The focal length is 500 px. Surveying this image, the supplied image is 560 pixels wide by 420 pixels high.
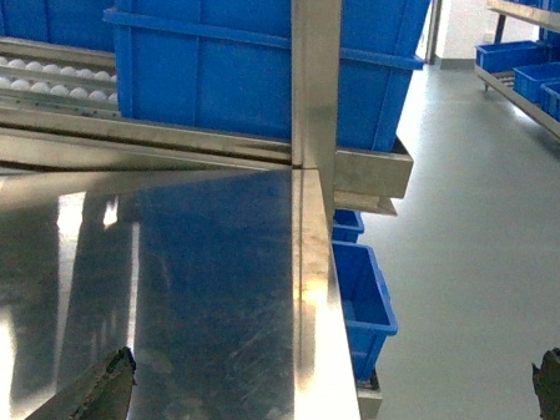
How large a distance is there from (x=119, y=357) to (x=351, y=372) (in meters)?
0.307

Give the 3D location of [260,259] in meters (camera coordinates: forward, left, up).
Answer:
(0.524, 0.021, -0.053)

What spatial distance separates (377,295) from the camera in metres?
1.143

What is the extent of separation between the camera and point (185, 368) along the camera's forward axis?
1.233 ft

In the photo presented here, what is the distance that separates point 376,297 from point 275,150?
1.742 ft

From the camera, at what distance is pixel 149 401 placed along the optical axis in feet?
1.125

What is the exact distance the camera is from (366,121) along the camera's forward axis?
0.806 metres

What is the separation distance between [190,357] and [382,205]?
1.787ft

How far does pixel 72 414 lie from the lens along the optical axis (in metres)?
0.078

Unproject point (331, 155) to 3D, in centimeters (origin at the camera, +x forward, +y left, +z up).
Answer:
(73.9, -7.5, 7.9)

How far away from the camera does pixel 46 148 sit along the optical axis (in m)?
0.749

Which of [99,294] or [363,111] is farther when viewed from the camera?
[363,111]

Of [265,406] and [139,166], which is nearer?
[265,406]

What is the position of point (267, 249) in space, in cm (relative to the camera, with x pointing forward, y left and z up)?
(54.6, 1.4, -4.4)

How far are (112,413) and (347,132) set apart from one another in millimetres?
755

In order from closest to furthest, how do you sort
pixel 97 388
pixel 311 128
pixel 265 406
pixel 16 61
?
1. pixel 97 388
2. pixel 265 406
3. pixel 311 128
4. pixel 16 61

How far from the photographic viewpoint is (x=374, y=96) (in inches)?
31.00

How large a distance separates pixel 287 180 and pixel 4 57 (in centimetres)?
82.4

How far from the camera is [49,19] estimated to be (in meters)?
1.195

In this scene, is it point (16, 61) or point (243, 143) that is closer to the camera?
point (243, 143)

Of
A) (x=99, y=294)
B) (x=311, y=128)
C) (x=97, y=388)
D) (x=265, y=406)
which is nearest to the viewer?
(x=97, y=388)

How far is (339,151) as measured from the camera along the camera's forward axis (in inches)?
31.34

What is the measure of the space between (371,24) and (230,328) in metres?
0.520
